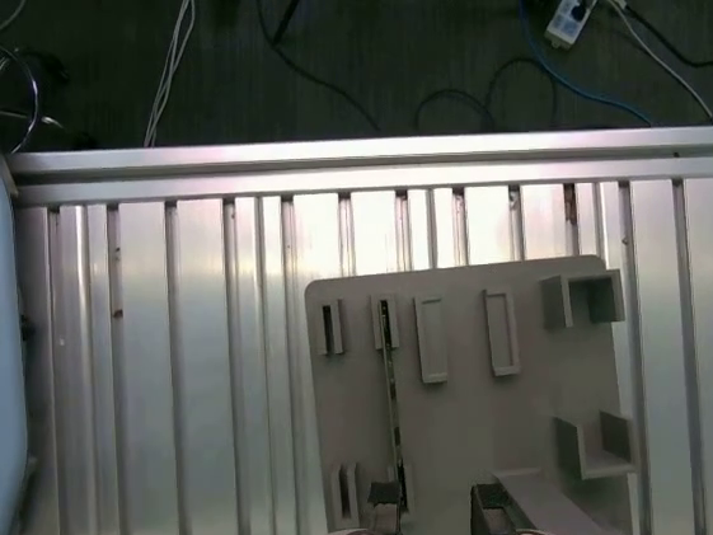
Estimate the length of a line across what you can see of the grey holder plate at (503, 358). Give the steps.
True size ≈ 20.1 cm
Edge pixels: (321, 441), (618, 414)
Apparent size = √((618 − 321)² + (441 − 414)²) = 298 px
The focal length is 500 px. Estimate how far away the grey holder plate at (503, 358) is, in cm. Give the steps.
Distance from the camera = focal length × true size ÷ apparent size = 500 × 20.1 ÷ 298 = 33.7 cm
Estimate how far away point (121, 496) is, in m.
0.338
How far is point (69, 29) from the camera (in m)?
1.211
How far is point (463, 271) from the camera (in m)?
0.343
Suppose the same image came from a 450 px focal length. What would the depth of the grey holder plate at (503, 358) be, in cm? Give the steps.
Distance from the camera = focal length × true size ÷ apparent size = 450 × 20.1 ÷ 298 = 30.4 cm
